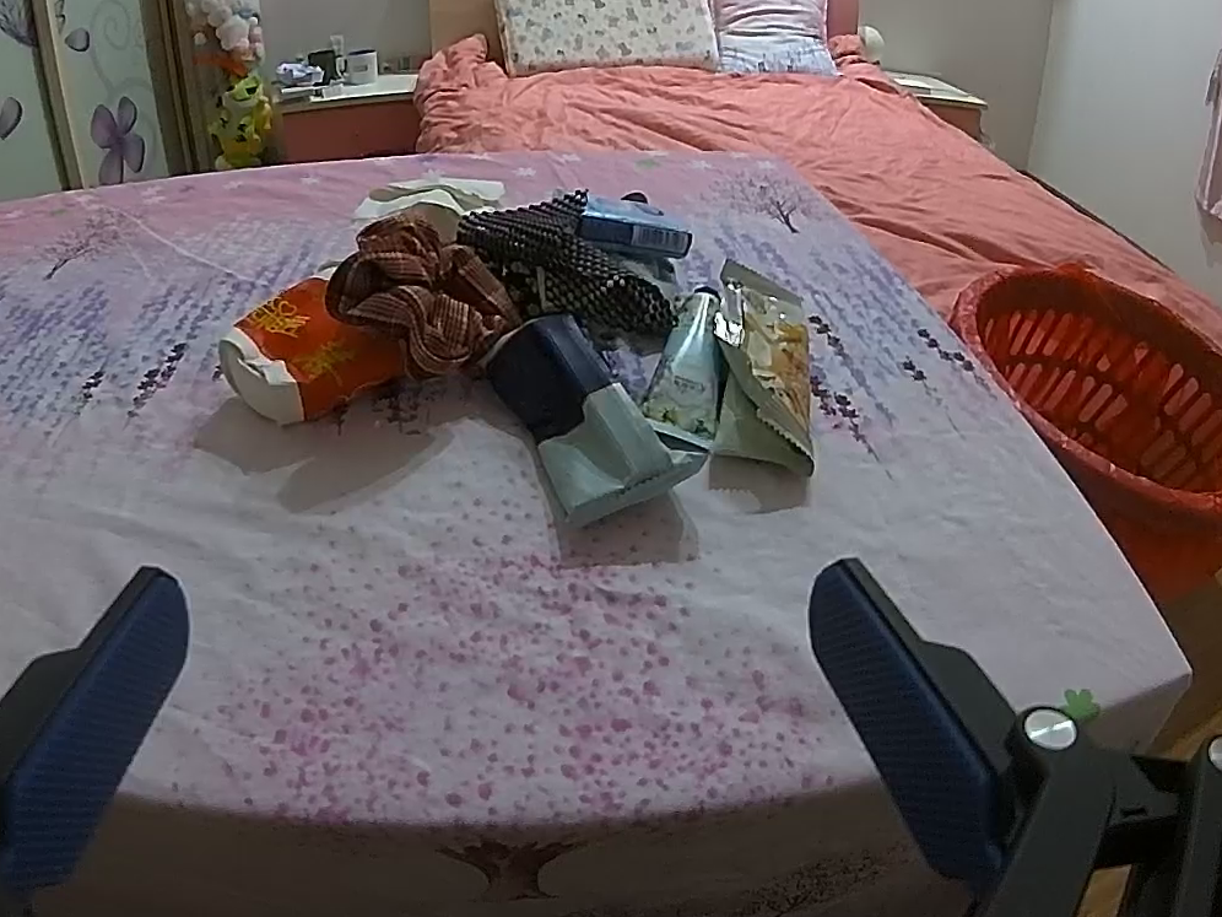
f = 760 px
1. For a two-finger grasp, how wide is the brown striped cloth at [415, 285]? Answer in centimeters. A rough figure will do.
8 cm.
2. the depth at the brown striped cloth at [415, 285]? Answer in centimeters. A rough figure will do.
35 cm.
